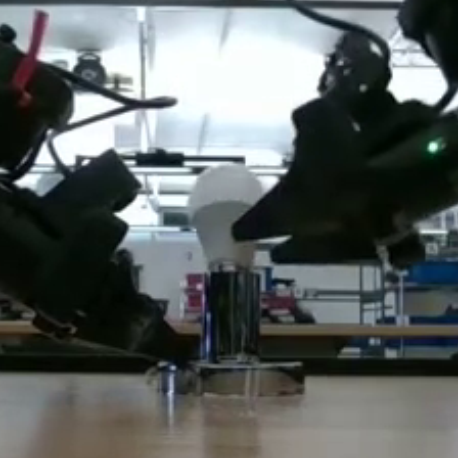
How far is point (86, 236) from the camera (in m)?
0.334
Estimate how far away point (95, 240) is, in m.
0.334
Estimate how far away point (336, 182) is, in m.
0.358
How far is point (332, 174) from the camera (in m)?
0.360
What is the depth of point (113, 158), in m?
0.416
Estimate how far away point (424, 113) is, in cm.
41.2
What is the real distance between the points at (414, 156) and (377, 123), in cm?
3.3
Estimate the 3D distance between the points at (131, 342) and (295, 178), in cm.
14.4
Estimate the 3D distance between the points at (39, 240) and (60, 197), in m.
0.031
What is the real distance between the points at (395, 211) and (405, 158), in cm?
3.3
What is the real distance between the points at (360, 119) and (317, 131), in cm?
7.8
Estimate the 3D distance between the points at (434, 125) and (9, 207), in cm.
26.2
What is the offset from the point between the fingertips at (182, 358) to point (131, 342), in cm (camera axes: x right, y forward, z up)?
-3.2, -1.9, 1.2
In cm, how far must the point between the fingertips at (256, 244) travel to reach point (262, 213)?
5.0
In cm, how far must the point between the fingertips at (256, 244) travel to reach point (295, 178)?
7.4
